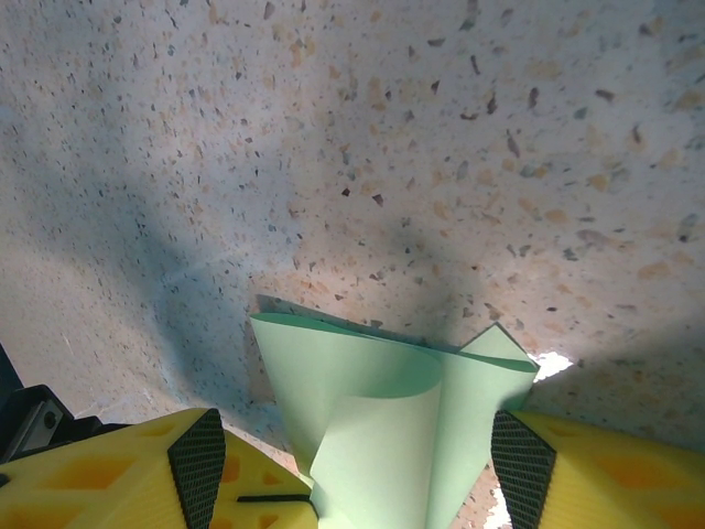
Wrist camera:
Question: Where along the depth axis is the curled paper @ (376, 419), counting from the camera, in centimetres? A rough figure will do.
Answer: Close to 11 centimetres.

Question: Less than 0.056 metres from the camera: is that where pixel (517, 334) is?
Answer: No.

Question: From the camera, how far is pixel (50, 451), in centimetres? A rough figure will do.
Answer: Looks like 7 centimetres.

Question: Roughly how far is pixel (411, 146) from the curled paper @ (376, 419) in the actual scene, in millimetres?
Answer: I get 68 millimetres.

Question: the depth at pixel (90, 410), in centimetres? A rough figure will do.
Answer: Roughly 36 centimetres from the viewpoint.

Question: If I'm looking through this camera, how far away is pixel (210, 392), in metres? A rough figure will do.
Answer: Close to 0.18 metres.

